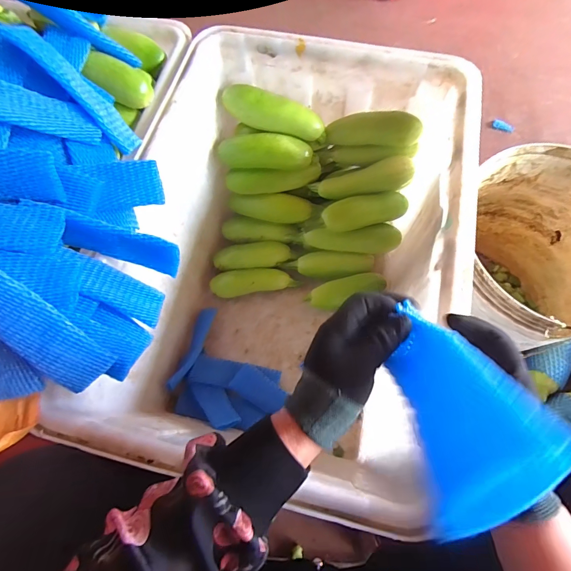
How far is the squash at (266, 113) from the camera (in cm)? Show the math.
Edges: (221, 95), (324, 131)
True span ~ 21.0 cm
Span in pixels = sqrt((324 - 221)**2 + (131 - 95)**2) = 109 px
Focal length ~ 350 px
Depth = focal length * true span / span in pixels = 350 * 21.0 / 109 = 67.4 cm
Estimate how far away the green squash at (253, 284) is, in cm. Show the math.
Edges: (209, 288), (289, 275)
True span ~ 18.5 cm
Span in pixels = sqrt((289 - 209)**2 + (288 - 275)**2) = 81 px
Depth = focal length * true span / span in pixels = 350 * 18.5 / 81 = 79.9 cm
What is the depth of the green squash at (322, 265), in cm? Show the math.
Edges: (281, 266), (374, 266)
True span ~ 21.7 cm
Span in pixels = 374 - 281 = 93 px
Depth = focal length * true span / span in pixels = 350 * 21.7 / 93 = 81.7 cm
